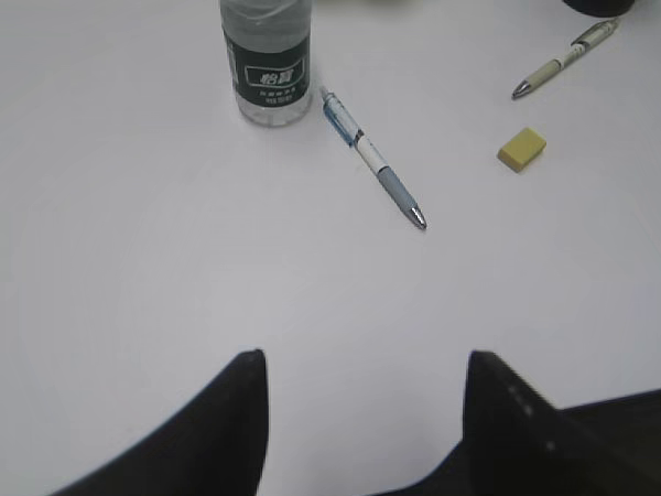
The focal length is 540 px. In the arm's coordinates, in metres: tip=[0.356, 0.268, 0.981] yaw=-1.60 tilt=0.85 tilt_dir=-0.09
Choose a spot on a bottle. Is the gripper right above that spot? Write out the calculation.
Bottle: at (268, 32)
Going straight down, the gripper lands at: (329, 481)
Gap right in the image ≈ -0.048 m
Gap up in the image ≈ 0.247 m
Image right, in the arm's axes = (cos(yaw), sin(yaw)) = (cos(-1.60), sin(-1.60)) = (-0.029, -1.000)
Image up, in the arm's axes = (-sin(yaw), cos(yaw)) = (1.000, -0.029)
Move = gap right · image right + gap up · image up = -0.048 · (-0.029, -1.000) + 0.247 · (1.000, -0.029) = (0.248, 0.041) m
Target = tip + move = (0.356, 0.268) + (0.248, 0.041) = (0.604, 0.309) m
Distance to move = √(0.248² + 0.041²) = 0.251 m
Lined up (within 0.02 m)? 0.251 ≥ 0.02, so no
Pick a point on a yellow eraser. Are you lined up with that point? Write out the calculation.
Yellow eraser: at (527, 143)
Going straight down, the gripper lands at: (329, 481)
Gap right in the image ≈ 0.145 m
Gap up in the image ≈ 0.240 m
Image right, in the arm's axes = (cos(yaw), sin(yaw)) = (cos(-1.60), sin(-1.60)) = (-0.029, -1.000)
Image up, in the arm's axes = (-sin(yaw), cos(yaw)) = (1.000, -0.029)
Move = gap right · image right + gap up · image up = 0.145 · (-0.029, -1.000) + 0.240 · (1.000, -0.029) = (0.236, -0.152) m
Target = tip + move = (0.356, 0.268) + (0.236, -0.152) = (0.592, 0.116) m
Distance to move = √(0.236² + (-0.152)²) = 0.281 m
Lined up (within 0.02 m)? 0.281 ≥ 0.02, so no
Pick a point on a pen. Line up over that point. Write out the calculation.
Pen: at (336, 112)
Going straight down, the gripper lands at: (329, 481)
Gap right in the image ≈ -0.003 m
Gap up in the image ≈ 0.264 m
Image right, in the arm's axes = (cos(yaw), sin(yaw)) = (cos(-1.60), sin(-1.60)) = (-0.029, -1.000)
Image up, in the arm's axes = (-sin(yaw), cos(yaw)) = (1.000, -0.029)
Move = gap right · image right + gap up · image up = -0.003 · (-0.029, -1.000) + 0.264 · (1.000, -0.029) = (0.264, -0.005) m
Target = tip + move = (0.356, 0.268) + (0.264, -0.005) = (0.620, 0.263) m
Distance to move = √(0.264² + (-0.005)²) = 0.264 m
Already lined up (within 0.02 m)? 0.264 ≥ 0.02, so no
